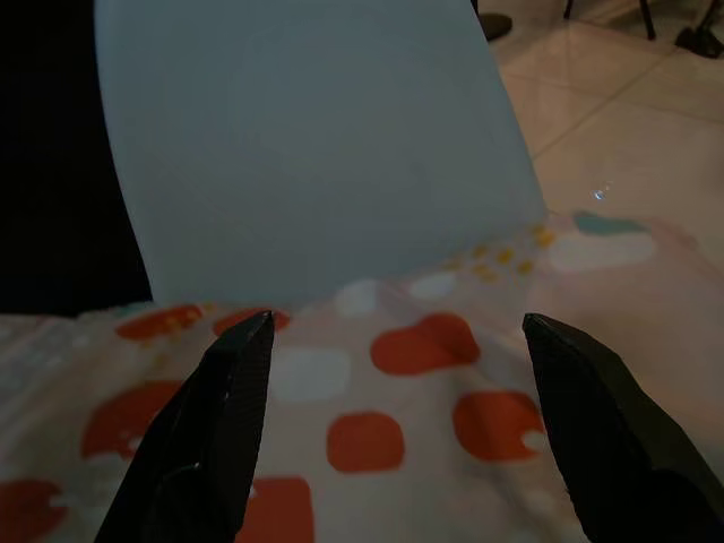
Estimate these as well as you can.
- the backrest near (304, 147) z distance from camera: 39.3 centimeters.
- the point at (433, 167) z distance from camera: 39.1 centimeters.
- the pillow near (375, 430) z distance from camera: 28.3 centimeters.
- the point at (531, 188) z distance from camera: 39.1 centimeters.
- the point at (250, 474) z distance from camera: 8.9 centimeters.
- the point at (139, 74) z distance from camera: 36.5 centimeters.
